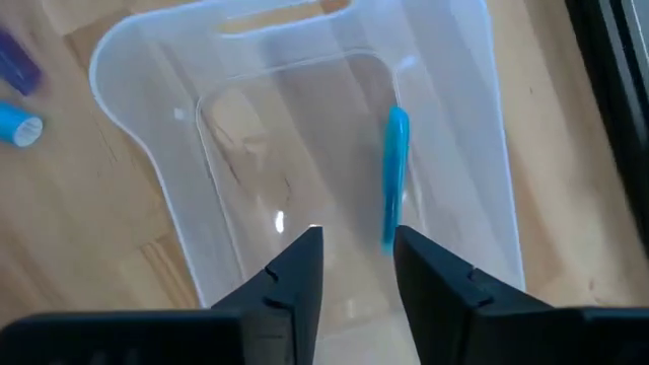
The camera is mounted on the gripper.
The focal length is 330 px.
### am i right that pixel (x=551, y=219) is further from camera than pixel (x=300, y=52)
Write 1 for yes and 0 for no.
1

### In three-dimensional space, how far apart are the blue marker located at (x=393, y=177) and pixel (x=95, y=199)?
17.1 centimetres

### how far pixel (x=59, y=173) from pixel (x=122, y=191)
3.4 centimetres

